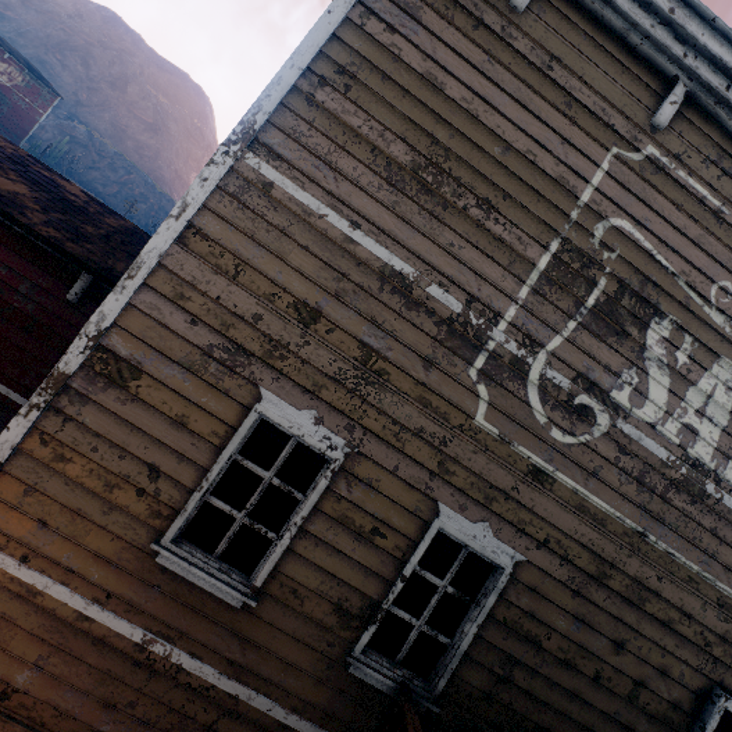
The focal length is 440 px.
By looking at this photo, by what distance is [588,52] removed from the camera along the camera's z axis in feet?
14.4

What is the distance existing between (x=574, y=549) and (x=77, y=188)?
9.96 m

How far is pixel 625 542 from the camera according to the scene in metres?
4.50

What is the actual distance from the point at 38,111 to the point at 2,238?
152 feet

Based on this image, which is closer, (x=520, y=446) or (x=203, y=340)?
(x=203, y=340)

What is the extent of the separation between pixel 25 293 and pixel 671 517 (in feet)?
28.7

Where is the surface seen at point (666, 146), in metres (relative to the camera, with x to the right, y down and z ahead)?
(3.22, -2.36, 4.48)

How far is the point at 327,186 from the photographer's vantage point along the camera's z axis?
4.16 meters

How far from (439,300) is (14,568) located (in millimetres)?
4321

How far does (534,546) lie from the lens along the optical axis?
14.5 feet

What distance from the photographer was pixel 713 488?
15.0ft

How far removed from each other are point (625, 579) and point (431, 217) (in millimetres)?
4203

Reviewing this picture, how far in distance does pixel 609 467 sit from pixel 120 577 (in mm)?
4703

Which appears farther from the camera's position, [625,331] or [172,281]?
[625,331]

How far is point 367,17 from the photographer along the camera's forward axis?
4183 millimetres

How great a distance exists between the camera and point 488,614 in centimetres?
436

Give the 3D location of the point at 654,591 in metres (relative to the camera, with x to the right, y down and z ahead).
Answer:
(3.01, 2.34, 4.52)

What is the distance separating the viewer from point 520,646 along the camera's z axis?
4400 millimetres

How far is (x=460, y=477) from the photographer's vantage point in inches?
170

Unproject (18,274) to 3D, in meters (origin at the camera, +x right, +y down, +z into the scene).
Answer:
(-4.95, -1.33, 6.67)
